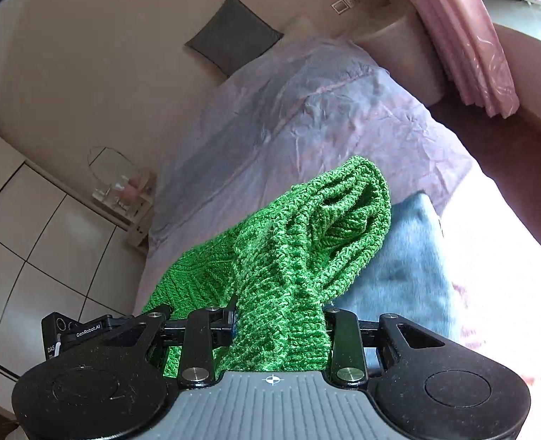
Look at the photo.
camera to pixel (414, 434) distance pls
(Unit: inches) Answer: 1.3
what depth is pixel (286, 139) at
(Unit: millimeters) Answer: 832
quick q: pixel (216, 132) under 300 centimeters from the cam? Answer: yes
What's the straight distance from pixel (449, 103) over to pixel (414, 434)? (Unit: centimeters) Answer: 153.3
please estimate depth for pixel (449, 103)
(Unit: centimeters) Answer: 106.5
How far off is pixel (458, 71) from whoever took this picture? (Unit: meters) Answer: 0.824
